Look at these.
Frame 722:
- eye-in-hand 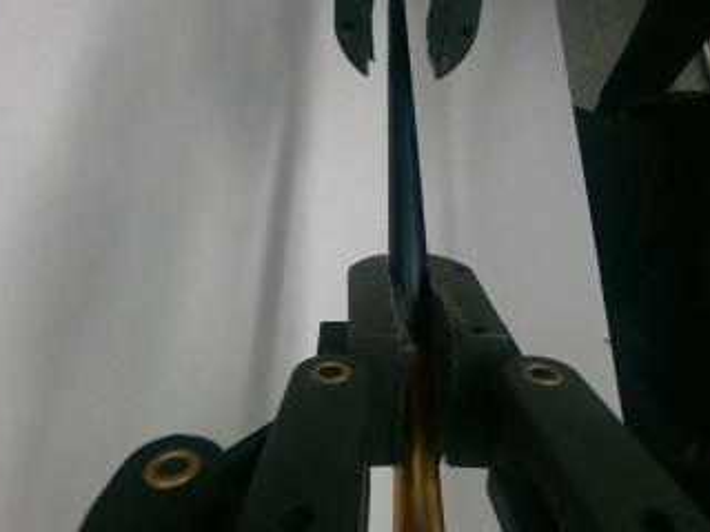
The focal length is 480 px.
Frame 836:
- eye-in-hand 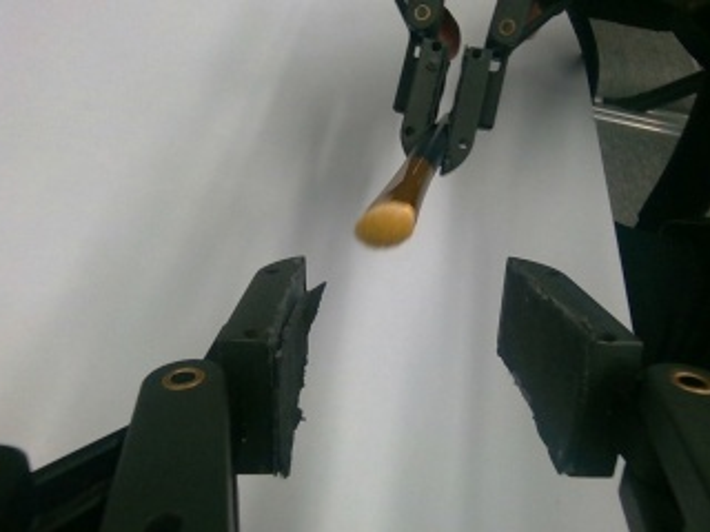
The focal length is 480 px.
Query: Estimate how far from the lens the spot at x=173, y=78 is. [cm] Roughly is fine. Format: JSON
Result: {"answer_cm": 29}
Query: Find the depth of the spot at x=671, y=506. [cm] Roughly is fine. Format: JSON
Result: {"answer_cm": 6}
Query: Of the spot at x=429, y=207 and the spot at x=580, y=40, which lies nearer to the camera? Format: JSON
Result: {"answer": "spot at x=429, y=207"}
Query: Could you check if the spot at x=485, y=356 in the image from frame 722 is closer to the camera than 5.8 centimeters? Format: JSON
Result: {"answer": false}
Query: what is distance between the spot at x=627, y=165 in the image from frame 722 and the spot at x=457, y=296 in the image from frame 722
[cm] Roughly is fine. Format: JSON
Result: {"answer_cm": 33}
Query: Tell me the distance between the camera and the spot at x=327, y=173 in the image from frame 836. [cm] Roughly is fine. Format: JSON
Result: {"answer_cm": 27}
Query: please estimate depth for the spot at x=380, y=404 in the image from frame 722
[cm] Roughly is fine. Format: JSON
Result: {"answer_cm": 8}
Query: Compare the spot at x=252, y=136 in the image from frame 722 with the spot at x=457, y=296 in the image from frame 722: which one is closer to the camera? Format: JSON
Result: {"answer": "spot at x=457, y=296 in the image from frame 722"}
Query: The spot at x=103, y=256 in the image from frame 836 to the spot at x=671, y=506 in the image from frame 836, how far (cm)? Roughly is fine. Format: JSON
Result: {"answer_cm": 23}
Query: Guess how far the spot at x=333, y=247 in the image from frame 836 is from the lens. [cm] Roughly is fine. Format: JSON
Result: {"answer_cm": 24}
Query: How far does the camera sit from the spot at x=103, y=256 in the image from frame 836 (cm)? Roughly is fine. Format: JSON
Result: {"answer_cm": 23}
